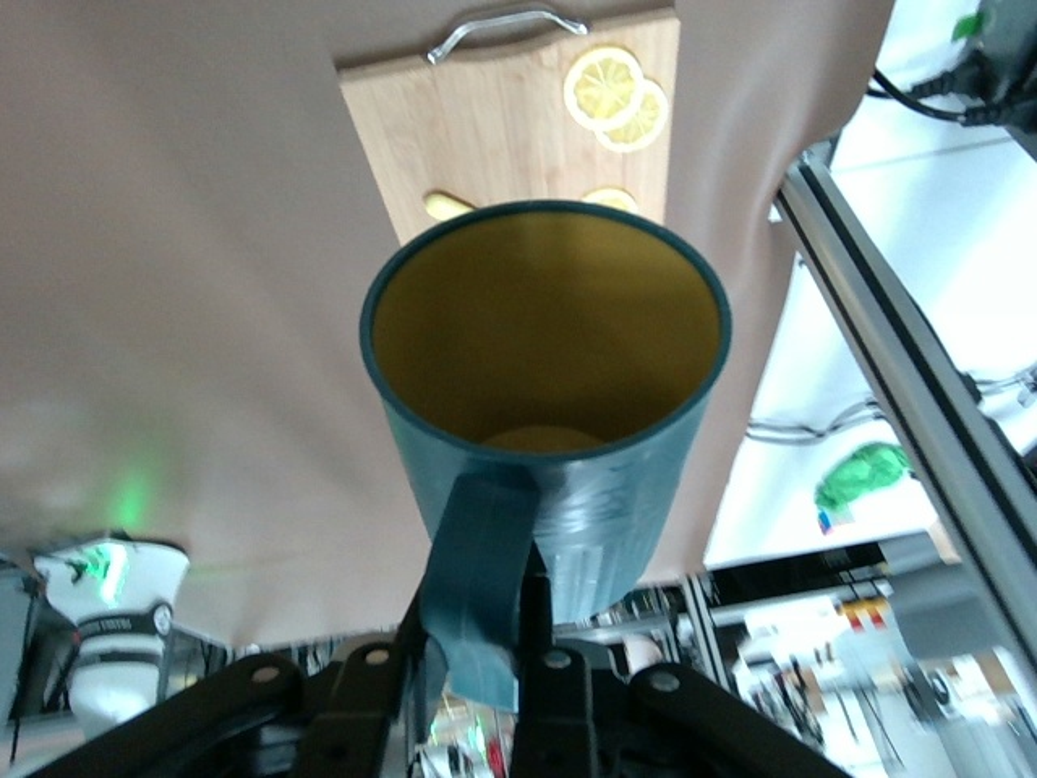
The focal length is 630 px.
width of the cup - 6.6 cm
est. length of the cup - 11.1 cm
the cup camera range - 11.6 cm
